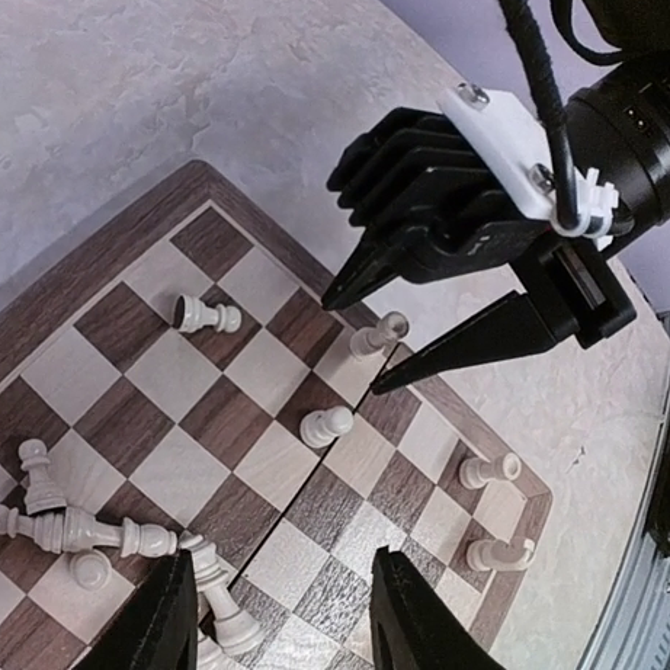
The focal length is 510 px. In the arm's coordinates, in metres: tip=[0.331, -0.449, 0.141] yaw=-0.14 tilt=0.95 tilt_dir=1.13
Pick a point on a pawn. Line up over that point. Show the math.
Pawn: at (321, 426)
Going straight down, the gripper lands at: (166, 558)
Error right in the image: about 0.055 m
Error up in the image: about 0.055 m
Image right, in the arm's axes = (cos(yaw), sin(yaw)) = (cos(-0.14), sin(-0.14)) = (0.990, -0.140)
Image up, in the arm's axes = (-sin(yaw), cos(yaw)) = (0.140, 0.990)
Move = error right * image right + error up * image up = 0.055 * (0.990, -0.140) + 0.055 * (0.140, 0.990) = (0.062, 0.047) m
Goal = tip + move = (0.331, -0.449) + (0.062, 0.047) = (0.393, -0.402) m
Distance to move = sqrt(0.062^2 + 0.047^2) = 0.078 m
Already lined up (within 0.02 m)? 0.078 >= 0.02, so no
